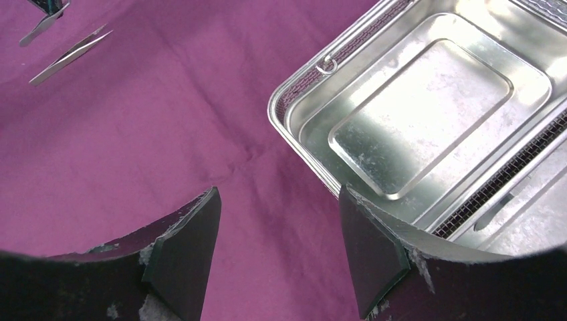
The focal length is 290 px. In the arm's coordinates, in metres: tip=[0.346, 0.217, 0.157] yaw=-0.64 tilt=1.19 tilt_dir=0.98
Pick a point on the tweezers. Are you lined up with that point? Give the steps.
Tweezers: at (85, 45)
Where the gripper would land, going straight down: (300, 221)
Gap right in the image ≈ -0.287 m
Gap up in the image ≈ 0.240 m
Image right, in the arm's axes = (cos(yaw), sin(yaw)) = (cos(-0.64), sin(-0.64)) = (0.802, -0.597)
Image up, in the arm's axes = (-sin(yaw), cos(yaw)) = (0.597, 0.802)
Move = gap right × image right + gap up × image up = -0.287 × (0.802, -0.597) + 0.240 × (0.597, 0.802) = (-0.087, 0.364) m
New position = tip + move = (0.346, 0.217) + (-0.087, 0.364) = (0.259, 0.581) m
Distance to move = √((-0.087)² + 0.364²) = 0.374 m
Lined up (within 0.02 m)? 0.374 ≥ 0.02, so no
